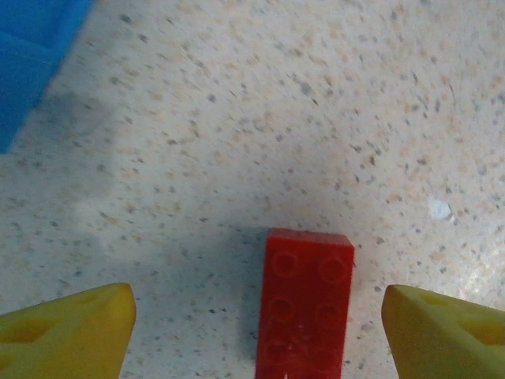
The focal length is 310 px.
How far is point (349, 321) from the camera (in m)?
0.127
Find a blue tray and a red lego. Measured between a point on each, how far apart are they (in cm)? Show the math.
Blue tray: at (39, 29), depth ≈ 10.3 cm
Red lego: at (308, 272), depth ≈ 10.7 cm
Difference across the image ≈ 12.3 cm
Depth difference = 10.7 − 10.3 = 0.4 cm
Total distance = √(difference across the image² + depth difference²) = √(12.3² + 0.4²) = 12.3 cm
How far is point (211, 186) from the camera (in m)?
0.132
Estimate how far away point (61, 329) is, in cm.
6.5
